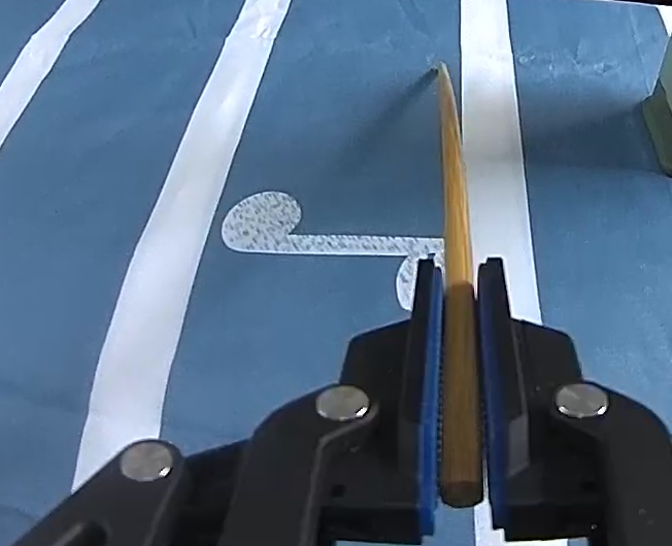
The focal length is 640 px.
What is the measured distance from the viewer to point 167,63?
327mm

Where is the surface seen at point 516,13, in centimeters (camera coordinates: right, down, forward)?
(10.6, -15.3, 34.2)

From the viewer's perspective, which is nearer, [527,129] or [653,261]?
[653,261]

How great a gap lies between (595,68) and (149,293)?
0.834 ft

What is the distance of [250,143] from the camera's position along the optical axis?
0.289 meters

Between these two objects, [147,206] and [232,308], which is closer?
[232,308]

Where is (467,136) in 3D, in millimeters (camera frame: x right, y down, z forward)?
(61, -63, 285)

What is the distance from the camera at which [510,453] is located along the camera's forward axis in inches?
2.93

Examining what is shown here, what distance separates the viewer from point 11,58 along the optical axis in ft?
1.114

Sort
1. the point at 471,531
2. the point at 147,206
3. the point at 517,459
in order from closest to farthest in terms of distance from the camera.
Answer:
1. the point at 517,459
2. the point at 471,531
3. the point at 147,206

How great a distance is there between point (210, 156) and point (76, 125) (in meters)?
0.082

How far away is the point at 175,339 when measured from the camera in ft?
0.761

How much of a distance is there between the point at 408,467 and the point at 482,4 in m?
0.341

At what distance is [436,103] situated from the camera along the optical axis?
0.984ft

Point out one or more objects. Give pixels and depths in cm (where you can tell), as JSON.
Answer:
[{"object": "wooden chopstick", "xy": [452, 175]}, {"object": "blue striped tablecloth", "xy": [51, 227], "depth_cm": 26.5}]

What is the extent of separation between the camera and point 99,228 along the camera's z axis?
0.866ft

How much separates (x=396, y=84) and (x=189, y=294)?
151mm

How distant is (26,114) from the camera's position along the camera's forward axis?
1.014 feet
